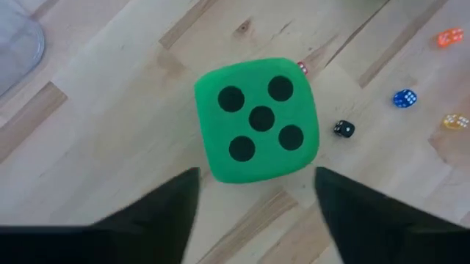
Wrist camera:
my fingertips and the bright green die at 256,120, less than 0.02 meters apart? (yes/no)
no

